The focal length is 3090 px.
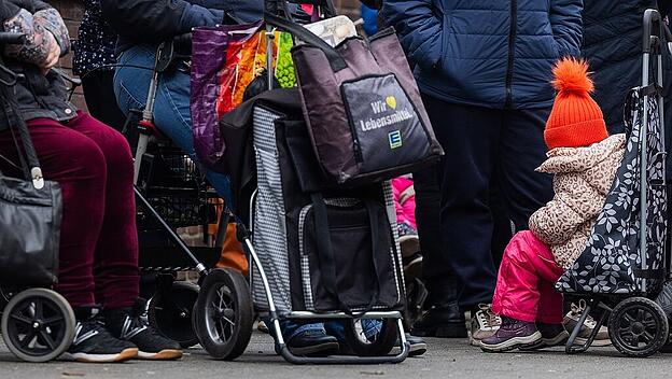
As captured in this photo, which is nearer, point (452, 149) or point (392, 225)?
point (392, 225)

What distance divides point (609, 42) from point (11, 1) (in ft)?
18.6

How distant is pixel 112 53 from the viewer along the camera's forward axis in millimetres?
14230

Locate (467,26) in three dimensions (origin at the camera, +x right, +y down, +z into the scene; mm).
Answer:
(620, -766, 14502)

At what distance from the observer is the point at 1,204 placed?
10677mm

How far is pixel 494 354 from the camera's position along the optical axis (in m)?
13.2

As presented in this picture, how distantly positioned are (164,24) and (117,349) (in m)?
1.90

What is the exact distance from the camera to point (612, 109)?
16.4 m

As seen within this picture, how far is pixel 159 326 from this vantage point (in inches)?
515

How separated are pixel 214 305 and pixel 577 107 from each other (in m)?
2.36

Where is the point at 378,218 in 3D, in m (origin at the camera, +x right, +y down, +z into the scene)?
(0.16, 0.11, 11.72)

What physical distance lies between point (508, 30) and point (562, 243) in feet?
5.43

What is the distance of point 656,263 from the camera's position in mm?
13016

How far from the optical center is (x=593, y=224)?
12993mm

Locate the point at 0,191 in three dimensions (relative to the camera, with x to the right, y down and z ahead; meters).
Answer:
(-1.17, 0.01, 10.73)

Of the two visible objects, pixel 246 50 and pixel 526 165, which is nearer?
pixel 246 50

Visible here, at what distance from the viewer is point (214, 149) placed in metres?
12.1

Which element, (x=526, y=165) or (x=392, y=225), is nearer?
(x=392, y=225)

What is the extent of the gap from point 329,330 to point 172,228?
37.7 inches

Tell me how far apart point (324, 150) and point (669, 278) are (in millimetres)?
2546

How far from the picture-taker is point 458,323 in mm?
15302
